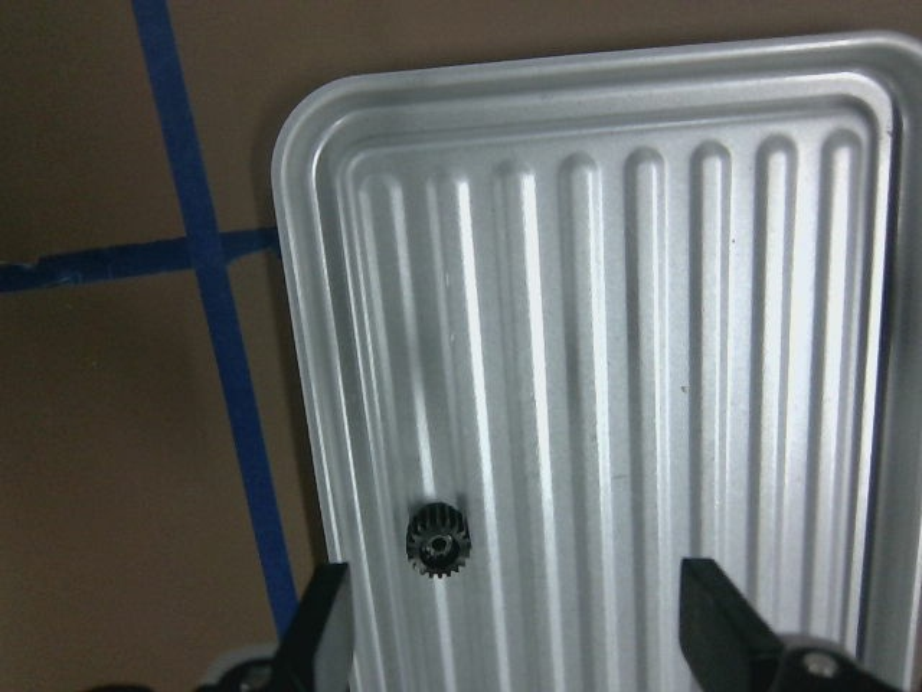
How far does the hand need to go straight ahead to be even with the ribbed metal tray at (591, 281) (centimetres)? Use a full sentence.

For the fingertips to be even with the ribbed metal tray at (591, 281), the arm must advance 6.1 centimetres.

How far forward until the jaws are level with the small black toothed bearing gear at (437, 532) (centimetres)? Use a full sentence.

The remaining forward travel before the fingers are even with the small black toothed bearing gear at (437, 532) is 6.0 centimetres.

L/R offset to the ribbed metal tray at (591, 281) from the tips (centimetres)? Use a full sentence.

Lining my fingers up with the ribbed metal tray at (591, 281) takes a sideways move of 2.8 centimetres right.

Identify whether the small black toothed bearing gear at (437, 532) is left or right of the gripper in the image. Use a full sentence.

To line up with the small black toothed bearing gear at (437, 532), the gripper must shift left.

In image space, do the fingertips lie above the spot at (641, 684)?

Yes.

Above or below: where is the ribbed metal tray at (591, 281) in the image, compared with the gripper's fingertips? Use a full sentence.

In the image, the ribbed metal tray at (591, 281) is above the gripper's fingertips.

